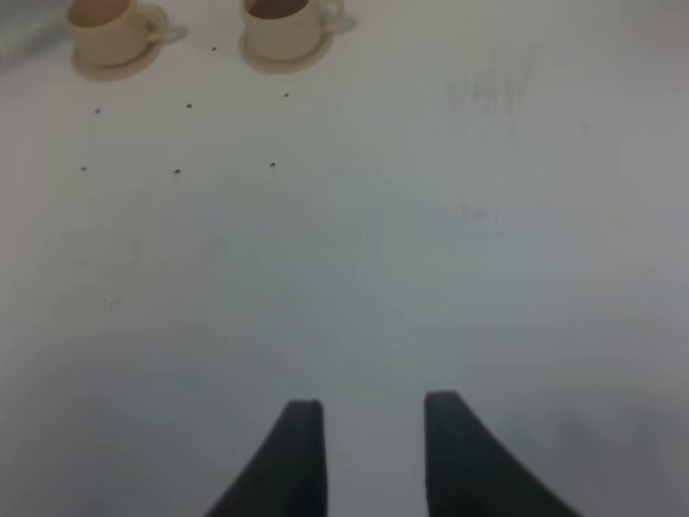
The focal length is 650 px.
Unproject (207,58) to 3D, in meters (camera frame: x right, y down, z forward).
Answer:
(-0.110, -0.166, 0.531)

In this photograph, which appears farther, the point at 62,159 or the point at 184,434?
the point at 62,159

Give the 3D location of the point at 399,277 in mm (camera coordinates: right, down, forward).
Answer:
(36, 9, 400)

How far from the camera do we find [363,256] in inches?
16.14

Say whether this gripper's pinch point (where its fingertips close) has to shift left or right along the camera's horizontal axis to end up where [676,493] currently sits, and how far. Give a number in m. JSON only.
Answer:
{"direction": "right", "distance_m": 0.044}

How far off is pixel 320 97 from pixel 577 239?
217 millimetres

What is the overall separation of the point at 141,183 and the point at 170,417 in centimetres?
18.0

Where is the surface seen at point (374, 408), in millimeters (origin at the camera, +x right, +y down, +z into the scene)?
(17, 80, 355)

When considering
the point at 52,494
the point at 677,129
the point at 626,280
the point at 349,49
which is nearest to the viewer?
the point at 52,494

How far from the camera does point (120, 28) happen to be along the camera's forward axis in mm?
503

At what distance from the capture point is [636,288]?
1.256 ft

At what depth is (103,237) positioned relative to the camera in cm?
43.8

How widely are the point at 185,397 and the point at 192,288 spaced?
7.3 centimetres

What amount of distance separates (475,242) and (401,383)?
0.106 m

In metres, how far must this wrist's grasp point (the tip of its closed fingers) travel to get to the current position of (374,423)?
0.239

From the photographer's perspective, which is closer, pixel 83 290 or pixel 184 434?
pixel 184 434

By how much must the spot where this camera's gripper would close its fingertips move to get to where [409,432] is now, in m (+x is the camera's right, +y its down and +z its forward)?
(0.031, 0.060, 0.228)

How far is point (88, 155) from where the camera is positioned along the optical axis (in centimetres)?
48.4

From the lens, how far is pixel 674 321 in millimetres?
370

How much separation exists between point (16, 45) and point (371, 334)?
1.377 ft

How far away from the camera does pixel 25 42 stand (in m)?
0.568

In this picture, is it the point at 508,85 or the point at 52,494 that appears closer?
the point at 52,494

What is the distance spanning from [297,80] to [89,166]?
0.168 metres

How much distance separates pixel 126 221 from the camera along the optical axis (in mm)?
444

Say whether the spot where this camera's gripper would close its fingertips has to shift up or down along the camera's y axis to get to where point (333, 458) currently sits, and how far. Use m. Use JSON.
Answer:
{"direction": "down", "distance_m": 0.073}

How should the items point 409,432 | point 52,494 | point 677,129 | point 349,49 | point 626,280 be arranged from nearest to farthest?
1. point 52,494
2. point 409,432
3. point 626,280
4. point 677,129
5. point 349,49

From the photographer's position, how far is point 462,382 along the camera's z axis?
1.179 ft
